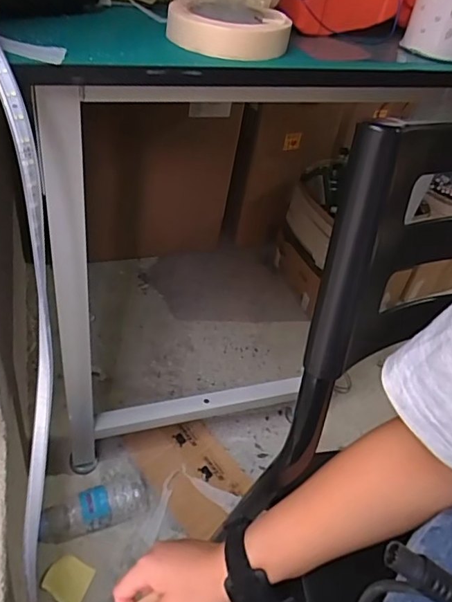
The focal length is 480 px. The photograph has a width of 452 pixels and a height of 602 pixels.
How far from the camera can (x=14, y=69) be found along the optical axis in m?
0.33

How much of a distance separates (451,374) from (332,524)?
16.4 cm

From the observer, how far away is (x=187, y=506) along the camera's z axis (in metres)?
0.87

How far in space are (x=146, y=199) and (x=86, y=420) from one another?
0.60 meters

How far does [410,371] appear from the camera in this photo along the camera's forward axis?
0.29 m

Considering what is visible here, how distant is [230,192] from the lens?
1281mm

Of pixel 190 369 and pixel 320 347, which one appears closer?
pixel 320 347

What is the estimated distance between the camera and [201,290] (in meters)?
1.26

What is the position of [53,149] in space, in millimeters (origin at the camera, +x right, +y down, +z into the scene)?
(-163, -143, 432)

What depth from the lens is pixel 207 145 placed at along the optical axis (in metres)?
1.11

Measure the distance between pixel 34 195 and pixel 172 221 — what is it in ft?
3.01

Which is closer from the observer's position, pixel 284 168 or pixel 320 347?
pixel 320 347

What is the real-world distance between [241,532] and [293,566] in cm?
5.3

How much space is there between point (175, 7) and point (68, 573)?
2.611 feet

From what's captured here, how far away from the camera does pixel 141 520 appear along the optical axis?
2.786 ft

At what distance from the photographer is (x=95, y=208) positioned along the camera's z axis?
45.07 inches

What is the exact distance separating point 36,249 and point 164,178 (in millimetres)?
818

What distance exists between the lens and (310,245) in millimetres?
1116

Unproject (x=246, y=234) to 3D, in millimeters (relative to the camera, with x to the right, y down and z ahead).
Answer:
(59, -197, 1405)

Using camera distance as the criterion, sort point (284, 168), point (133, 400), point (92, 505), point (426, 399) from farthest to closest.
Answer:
point (284, 168)
point (133, 400)
point (92, 505)
point (426, 399)

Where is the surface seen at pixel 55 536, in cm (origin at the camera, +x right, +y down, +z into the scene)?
(-27.1, 36.8, 78.8)

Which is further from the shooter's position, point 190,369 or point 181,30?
point 190,369

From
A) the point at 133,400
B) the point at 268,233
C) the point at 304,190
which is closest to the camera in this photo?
the point at 133,400
